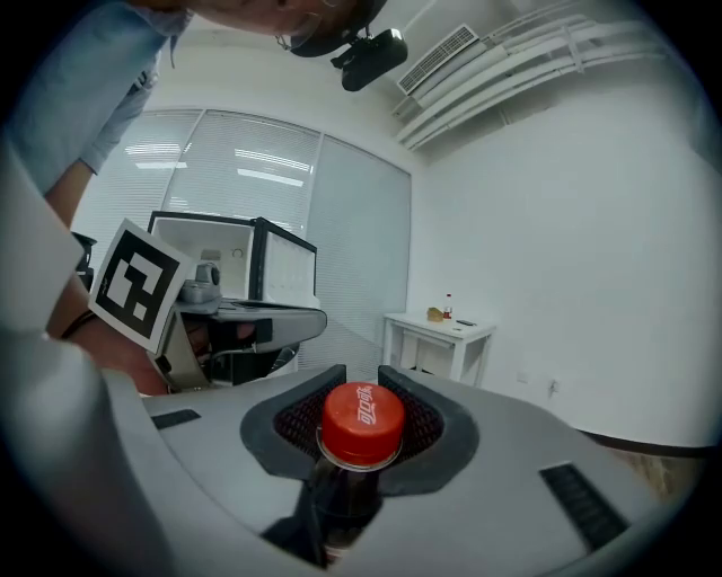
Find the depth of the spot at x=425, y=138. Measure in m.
1.512 m
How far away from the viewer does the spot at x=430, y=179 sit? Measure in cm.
180.7 cm
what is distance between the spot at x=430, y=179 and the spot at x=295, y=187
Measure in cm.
157.5 cm
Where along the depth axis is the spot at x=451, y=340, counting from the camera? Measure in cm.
97.2 cm
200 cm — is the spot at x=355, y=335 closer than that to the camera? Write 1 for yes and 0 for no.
1
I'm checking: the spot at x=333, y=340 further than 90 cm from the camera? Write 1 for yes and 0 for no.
1
